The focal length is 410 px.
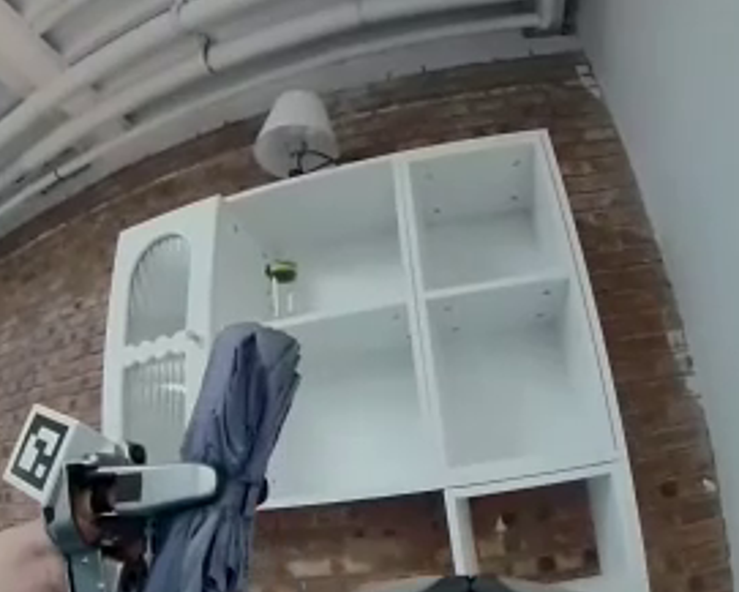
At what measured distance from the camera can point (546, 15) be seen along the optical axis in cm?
110.5

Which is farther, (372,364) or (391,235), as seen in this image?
(391,235)

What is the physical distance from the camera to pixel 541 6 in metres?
1.082

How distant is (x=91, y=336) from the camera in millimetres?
1385

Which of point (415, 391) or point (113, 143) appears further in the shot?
point (113, 143)

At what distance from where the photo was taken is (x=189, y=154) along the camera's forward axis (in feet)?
5.126

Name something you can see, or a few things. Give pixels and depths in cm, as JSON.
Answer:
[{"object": "umbrella", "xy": [222, 459], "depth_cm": 26.5}]

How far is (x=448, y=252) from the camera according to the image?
3.261 ft

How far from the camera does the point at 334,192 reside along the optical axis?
0.923 m

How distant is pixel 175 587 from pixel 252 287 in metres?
0.798

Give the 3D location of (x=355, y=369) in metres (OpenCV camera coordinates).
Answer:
(-0.034, 0.166, 0.941)

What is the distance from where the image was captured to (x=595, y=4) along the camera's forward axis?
1059mm

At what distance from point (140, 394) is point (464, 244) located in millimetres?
790

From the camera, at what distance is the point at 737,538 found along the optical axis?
0.558 meters

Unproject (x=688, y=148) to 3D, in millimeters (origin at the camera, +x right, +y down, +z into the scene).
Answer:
(653, -351, 717)

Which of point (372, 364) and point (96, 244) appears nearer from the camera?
point (372, 364)

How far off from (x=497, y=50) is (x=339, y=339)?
1.169 m

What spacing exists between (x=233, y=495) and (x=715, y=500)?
100.1 cm
